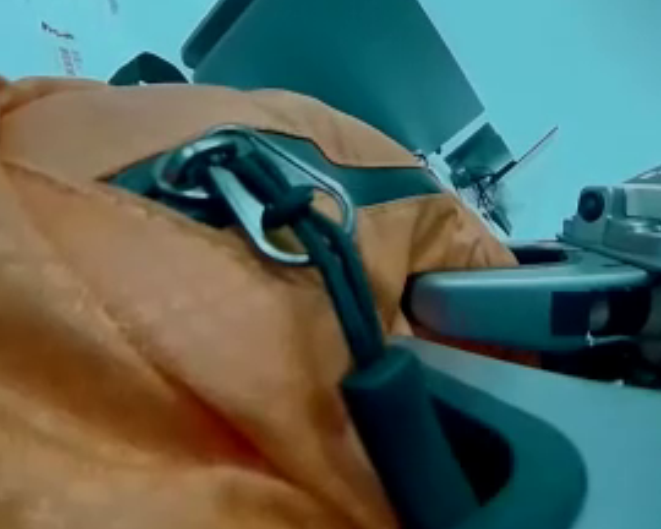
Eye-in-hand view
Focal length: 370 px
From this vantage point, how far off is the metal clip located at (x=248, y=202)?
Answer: It's about 8.8 cm away.
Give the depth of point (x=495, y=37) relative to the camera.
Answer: About 182.4 cm.
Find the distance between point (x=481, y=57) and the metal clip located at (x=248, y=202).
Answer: Best guess: 236.1 cm.
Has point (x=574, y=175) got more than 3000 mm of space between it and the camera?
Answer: No
